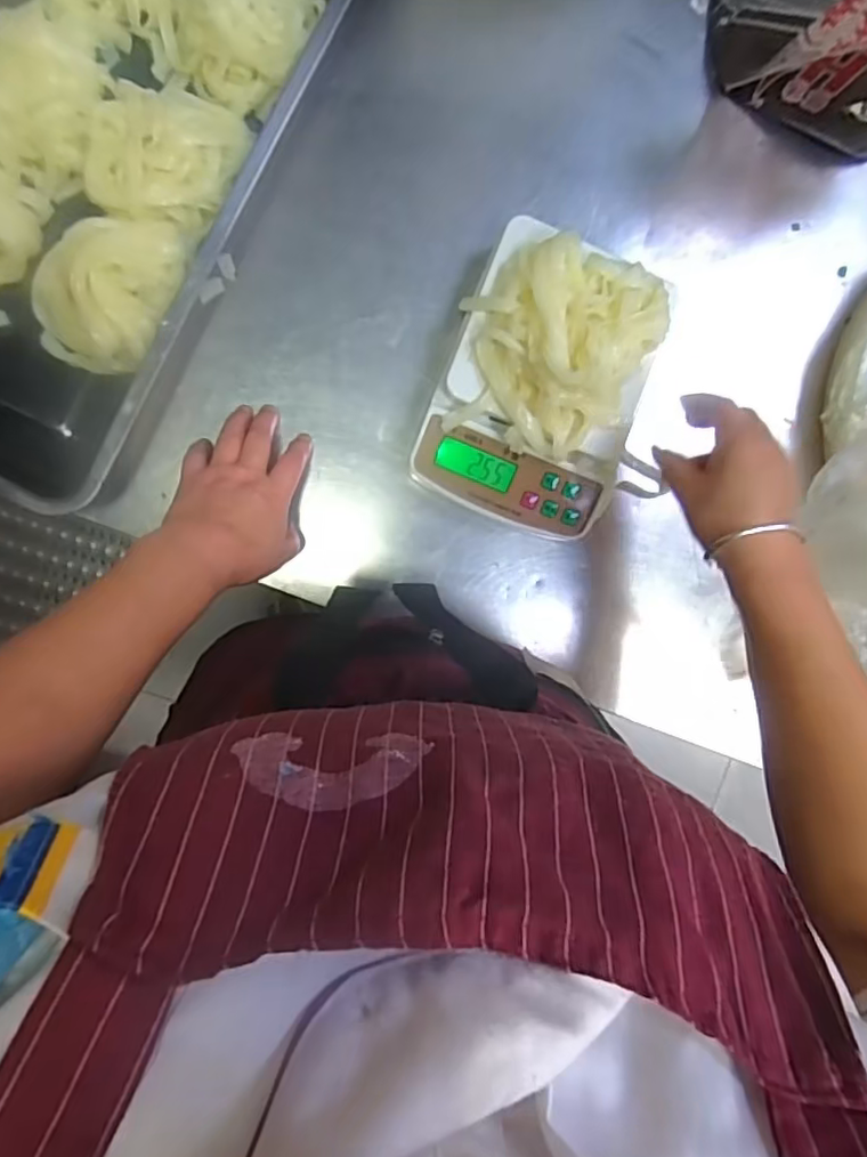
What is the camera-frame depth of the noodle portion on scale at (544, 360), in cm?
50.2
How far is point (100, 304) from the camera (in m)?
0.48
